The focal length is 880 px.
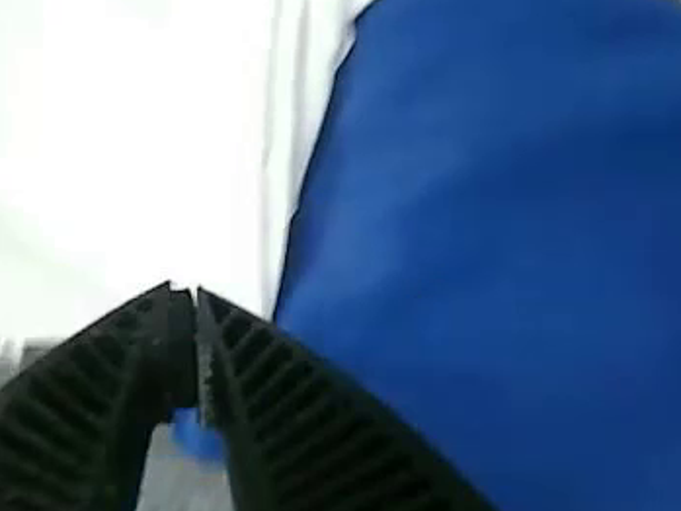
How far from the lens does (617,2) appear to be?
21.3cm

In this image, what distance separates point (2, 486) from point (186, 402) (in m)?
0.041

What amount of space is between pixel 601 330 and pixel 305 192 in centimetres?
8.5

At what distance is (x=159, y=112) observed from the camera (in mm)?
207

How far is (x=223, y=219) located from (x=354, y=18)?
57mm

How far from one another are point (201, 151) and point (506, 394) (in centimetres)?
10.2

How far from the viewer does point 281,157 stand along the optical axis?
0.677 ft

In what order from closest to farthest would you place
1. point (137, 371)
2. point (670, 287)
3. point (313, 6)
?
1. point (137, 371)
2. point (313, 6)
3. point (670, 287)

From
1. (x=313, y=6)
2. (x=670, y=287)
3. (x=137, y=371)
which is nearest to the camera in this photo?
(x=137, y=371)

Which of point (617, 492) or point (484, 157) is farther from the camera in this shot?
point (617, 492)

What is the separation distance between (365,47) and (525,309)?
7.8 cm

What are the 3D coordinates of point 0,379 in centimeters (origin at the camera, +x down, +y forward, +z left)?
(3.4, 23.6, 9.2)

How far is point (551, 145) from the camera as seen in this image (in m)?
0.219

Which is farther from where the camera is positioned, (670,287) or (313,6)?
(670,287)

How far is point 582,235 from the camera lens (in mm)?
227

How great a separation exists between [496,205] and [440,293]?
0.085ft

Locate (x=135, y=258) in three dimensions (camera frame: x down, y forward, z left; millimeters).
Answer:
(1, 217, 51)

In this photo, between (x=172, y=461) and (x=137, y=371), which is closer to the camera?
(x=137, y=371)

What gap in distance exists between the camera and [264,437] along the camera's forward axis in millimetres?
103

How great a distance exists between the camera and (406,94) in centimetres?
21.1

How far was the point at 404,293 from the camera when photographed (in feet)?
0.732

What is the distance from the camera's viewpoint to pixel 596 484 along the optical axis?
25.3 centimetres

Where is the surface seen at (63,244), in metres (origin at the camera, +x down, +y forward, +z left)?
(-0.002, 0.217, 0.069)
